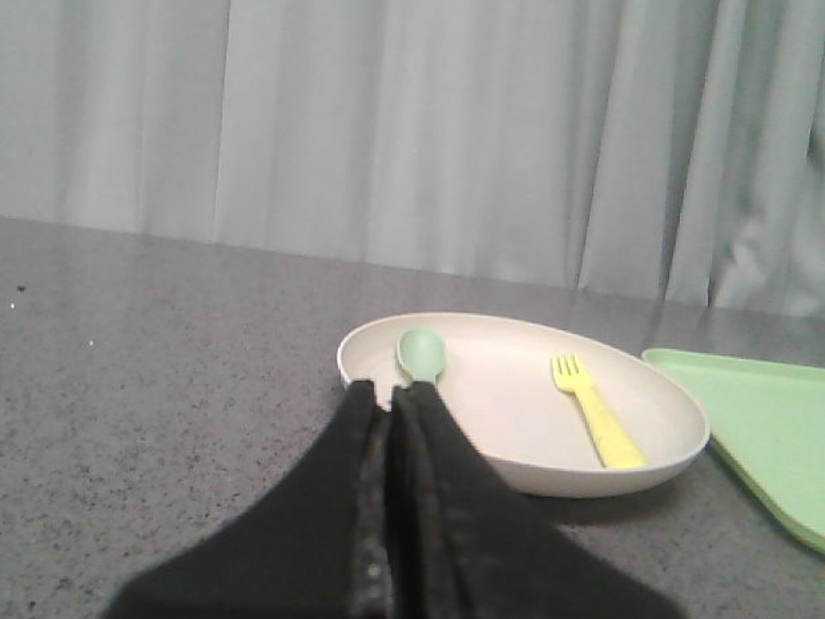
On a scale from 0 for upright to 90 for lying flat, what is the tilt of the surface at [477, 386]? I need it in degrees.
Roughly 86 degrees
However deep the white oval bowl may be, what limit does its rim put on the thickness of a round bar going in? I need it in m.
Roughly 0.213 m
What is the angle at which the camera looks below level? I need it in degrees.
Roughly 17 degrees
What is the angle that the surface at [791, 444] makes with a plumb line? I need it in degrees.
Roughly 89 degrees
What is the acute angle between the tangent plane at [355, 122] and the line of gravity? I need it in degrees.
Roughly 1 degree
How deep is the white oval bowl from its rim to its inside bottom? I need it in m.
Roughly 0.027 m
